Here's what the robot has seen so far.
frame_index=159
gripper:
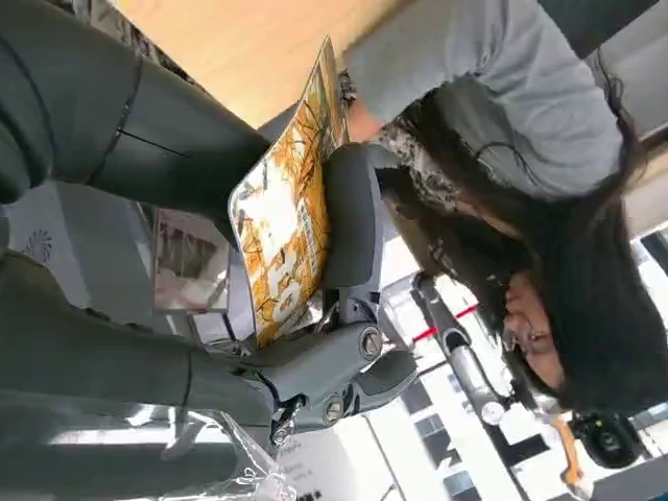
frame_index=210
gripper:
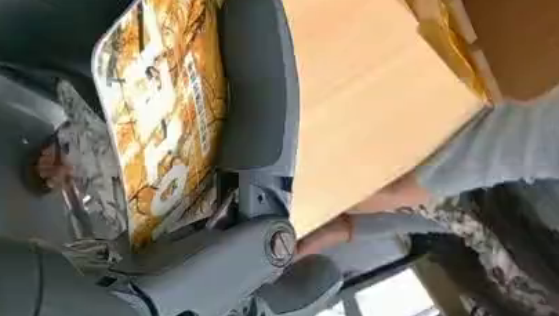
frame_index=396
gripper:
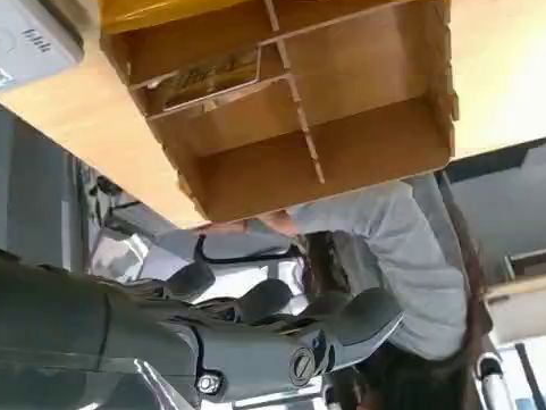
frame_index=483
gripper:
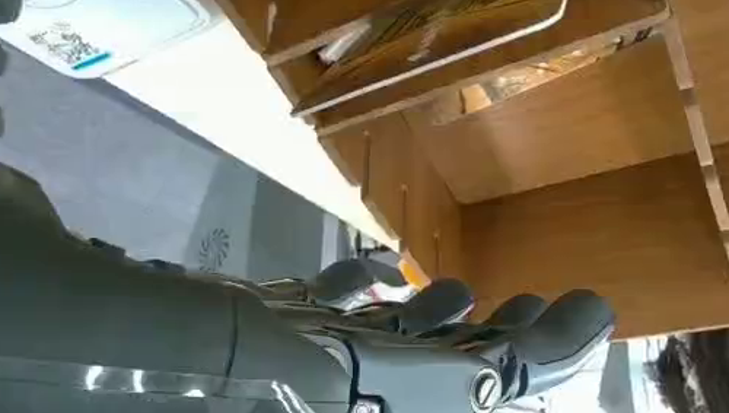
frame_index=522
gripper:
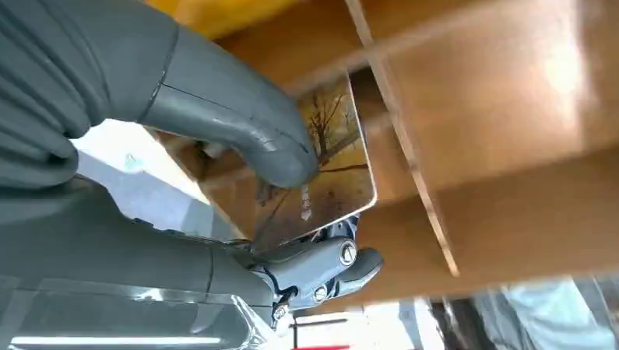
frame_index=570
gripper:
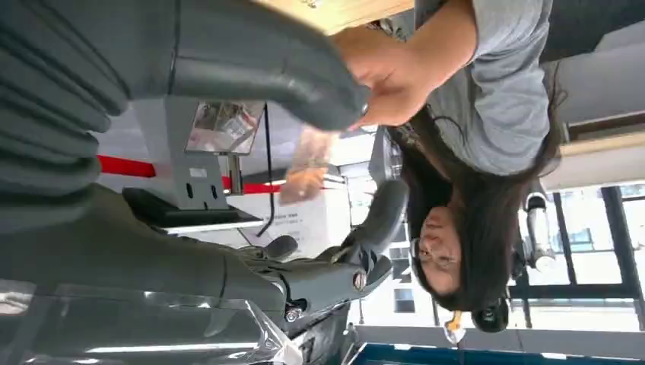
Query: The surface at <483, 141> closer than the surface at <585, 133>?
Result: Yes
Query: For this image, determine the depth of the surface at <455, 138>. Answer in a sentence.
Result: The picture puts the surface at <455, 138> at a depth of 59.5 centimetres.
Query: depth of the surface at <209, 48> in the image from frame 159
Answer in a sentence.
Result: In camera coordinates, the surface at <209, 48> in the image from frame 159 has a depth of 44.9 centimetres.
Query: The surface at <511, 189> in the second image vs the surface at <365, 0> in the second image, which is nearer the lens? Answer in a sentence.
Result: Of the two, the surface at <511, 189> in the second image and the surface at <365, 0> in the second image, the one nearest the camera is the surface at <365, 0> in the second image.
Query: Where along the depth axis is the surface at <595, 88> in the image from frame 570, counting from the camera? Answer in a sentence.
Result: From the lens, the surface at <595, 88> in the image from frame 570 is about 233.8 centimetres away.
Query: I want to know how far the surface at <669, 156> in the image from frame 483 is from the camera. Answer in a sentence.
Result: Looking through the camera, the surface at <669, 156> in the image from frame 483 is about 22.4 centimetres away.
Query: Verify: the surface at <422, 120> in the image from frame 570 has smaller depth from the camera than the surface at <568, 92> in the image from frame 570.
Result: Yes
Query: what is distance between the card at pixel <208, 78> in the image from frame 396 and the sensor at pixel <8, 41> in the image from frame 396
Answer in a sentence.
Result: The direct distance between the card at pixel <208, 78> in the image from frame 396 and the sensor at pixel <8, 41> in the image from frame 396 works out to 15.0 centimetres.
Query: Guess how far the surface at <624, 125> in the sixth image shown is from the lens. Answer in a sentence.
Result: The depth of the surface at <624, 125> in the sixth image shown is 196.0 centimetres.
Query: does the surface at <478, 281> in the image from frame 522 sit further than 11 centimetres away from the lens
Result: Yes
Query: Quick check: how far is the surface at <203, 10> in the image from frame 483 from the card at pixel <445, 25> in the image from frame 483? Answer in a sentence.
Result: From the surface at <203, 10> in the image from frame 483 to the card at pixel <445, 25> in the image from frame 483 it is 13.6 centimetres.
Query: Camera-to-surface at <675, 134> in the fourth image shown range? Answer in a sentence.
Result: The z-distance from the camera to the surface at <675, 134> in the fourth image shown is 21.6 centimetres.
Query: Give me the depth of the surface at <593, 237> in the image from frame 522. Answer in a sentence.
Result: The picture puts the surface at <593, 237> in the image from frame 522 at a depth of 19.5 centimetres.
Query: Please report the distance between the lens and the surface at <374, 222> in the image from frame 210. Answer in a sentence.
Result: The z-distance from the camera to the surface at <374, 222> in the image from frame 210 is 97.6 centimetres.
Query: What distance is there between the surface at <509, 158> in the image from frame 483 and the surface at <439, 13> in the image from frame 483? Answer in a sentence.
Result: The segment joining the surface at <509, 158> in the image from frame 483 and the surface at <439, 13> in the image from frame 483 has a length of 12.1 centimetres.
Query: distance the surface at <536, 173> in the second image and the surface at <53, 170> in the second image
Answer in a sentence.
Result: The real-world distance between the surface at <536, 173> in the second image and the surface at <53, 170> in the second image is approximately 92.6 centimetres.
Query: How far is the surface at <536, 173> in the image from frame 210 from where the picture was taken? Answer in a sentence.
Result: The surface at <536, 173> in the image from frame 210 is at a depth of 58.6 centimetres.
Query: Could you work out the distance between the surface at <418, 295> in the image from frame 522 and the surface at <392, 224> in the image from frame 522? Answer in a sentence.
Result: The real-world distance between the surface at <418, 295> in the image from frame 522 and the surface at <392, 224> in the image from frame 522 is approximately 5.4 centimetres.
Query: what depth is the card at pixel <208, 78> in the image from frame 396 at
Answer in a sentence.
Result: The range from the camera to the card at pixel <208, 78> in the image from frame 396 is 27.4 centimetres.
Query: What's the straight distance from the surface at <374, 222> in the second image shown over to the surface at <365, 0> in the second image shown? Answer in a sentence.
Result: The real-world distance between the surface at <374, 222> in the second image shown and the surface at <365, 0> in the second image shown is approximately 64.8 centimetres.
